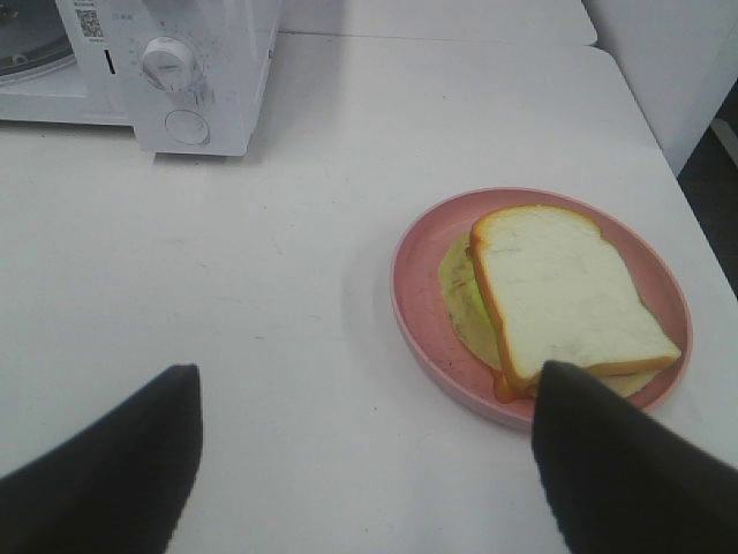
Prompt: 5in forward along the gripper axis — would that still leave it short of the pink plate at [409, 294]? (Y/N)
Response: Y

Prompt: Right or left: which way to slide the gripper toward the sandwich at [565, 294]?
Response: right

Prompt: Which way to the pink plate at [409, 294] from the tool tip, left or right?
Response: right

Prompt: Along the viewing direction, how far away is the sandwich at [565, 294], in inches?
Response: 15.0in

